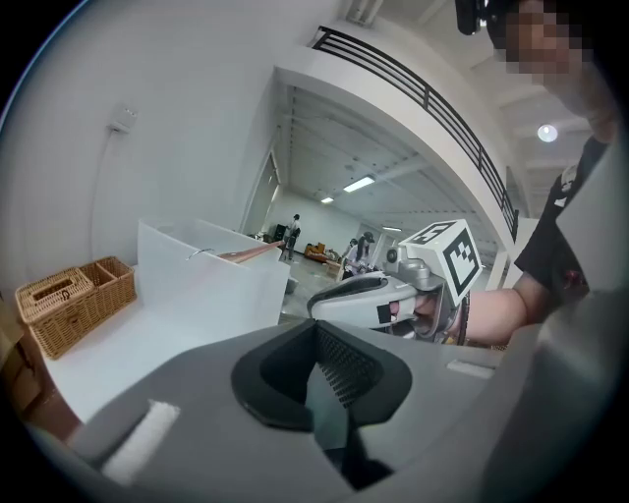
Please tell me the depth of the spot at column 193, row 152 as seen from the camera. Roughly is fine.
2ft
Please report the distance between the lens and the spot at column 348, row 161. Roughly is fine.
9ft
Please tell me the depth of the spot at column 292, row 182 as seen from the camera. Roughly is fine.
17ft
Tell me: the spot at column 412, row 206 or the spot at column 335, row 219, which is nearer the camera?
the spot at column 412, row 206
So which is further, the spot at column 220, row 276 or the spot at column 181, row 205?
the spot at column 181, row 205
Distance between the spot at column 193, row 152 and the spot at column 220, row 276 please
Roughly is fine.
3ft
